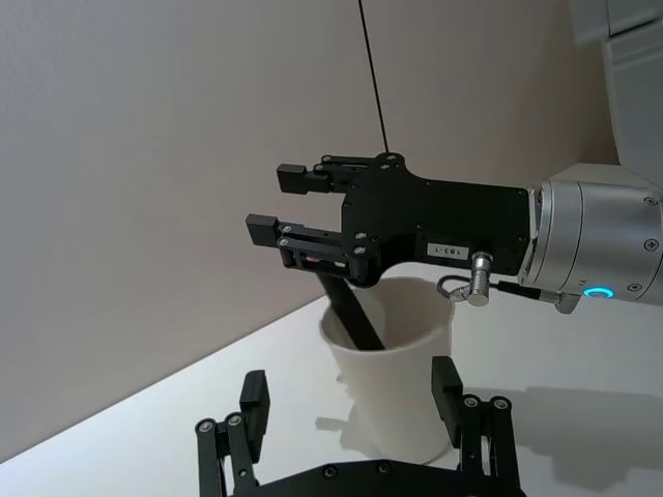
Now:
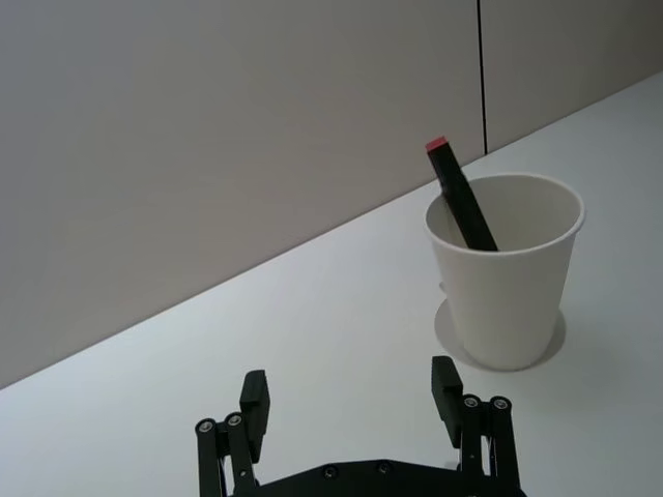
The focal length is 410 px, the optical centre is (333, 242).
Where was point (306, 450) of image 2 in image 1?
out of view
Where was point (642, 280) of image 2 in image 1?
[531, 367]
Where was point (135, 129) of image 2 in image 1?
[61, 244]
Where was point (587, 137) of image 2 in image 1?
hidden
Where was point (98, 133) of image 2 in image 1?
[22, 248]
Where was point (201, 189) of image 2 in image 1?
[126, 298]
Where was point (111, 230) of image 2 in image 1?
[27, 342]
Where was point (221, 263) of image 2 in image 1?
[145, 370]
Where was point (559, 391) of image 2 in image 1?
hidden
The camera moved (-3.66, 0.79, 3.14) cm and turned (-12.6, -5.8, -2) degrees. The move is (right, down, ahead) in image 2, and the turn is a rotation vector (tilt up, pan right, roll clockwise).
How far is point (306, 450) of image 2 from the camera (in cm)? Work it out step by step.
Same point in image 1: out of view, so can't triangulate
Estimated depth ≈ 26.7 cm
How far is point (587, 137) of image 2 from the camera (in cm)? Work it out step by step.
Same point in image 1: hidden, so can't triangulate
Estimated depth ≈ 50.6 cm
